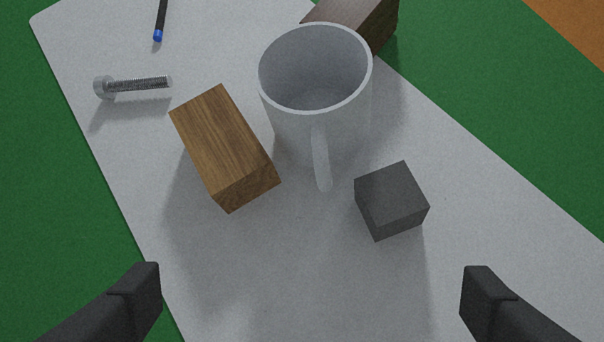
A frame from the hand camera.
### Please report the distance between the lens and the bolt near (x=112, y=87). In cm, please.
34.9 centimeters

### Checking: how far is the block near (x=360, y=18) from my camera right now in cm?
28.5 centimeters

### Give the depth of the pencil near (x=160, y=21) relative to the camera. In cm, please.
39.2 centimeters

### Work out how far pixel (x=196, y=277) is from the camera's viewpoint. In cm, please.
27.0 centimeters

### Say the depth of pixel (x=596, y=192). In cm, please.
25.7 centimeters

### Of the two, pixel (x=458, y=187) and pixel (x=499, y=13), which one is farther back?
pixel (x=499, y=13)

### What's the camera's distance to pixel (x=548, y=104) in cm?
29.3 centimeters

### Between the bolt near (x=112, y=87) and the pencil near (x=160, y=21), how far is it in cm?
9.7 centimeters

